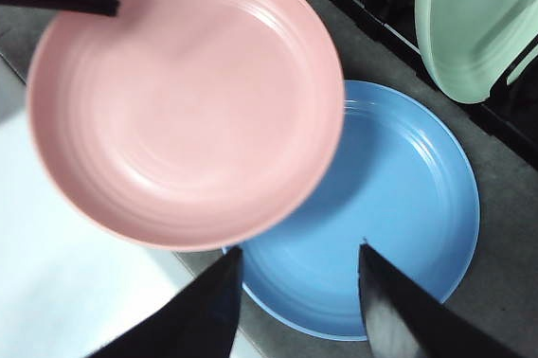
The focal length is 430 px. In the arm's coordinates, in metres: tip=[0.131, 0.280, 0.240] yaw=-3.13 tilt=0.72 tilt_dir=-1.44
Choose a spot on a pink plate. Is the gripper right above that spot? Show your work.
Pink plate: at (181, 98)
Spot straight below the gripper: (323, 291)
Offset right in the picture ~ -0.090 m
Offset up in the picture ~ 0.116 m
Picture right, in the arm's axes = (cos(yaw), sin(yaw)) = (cos(-3.13), sin(-3.13)) = (-1.000, -0.012)
Picture up, in the arm's axes = (-sin(yaw), cos(yaw)) = (0.012, -1.000)
Move = offset right * picture right + offset up * picture up = -0.090 * (-1.000, -0.012) + 0.116 * (0.012, -1.000) = (0.091, -0.115) m
New position = tip + move = (0.131, 0.280) + (0.091, -0.115) = (0.222, 0.165) m
Distance to move = sqrt(0.091**2 + (-0.115)**2) = 0.147 m
Lined up (within 0.02 m)? 0.147 >= 0.02, so no
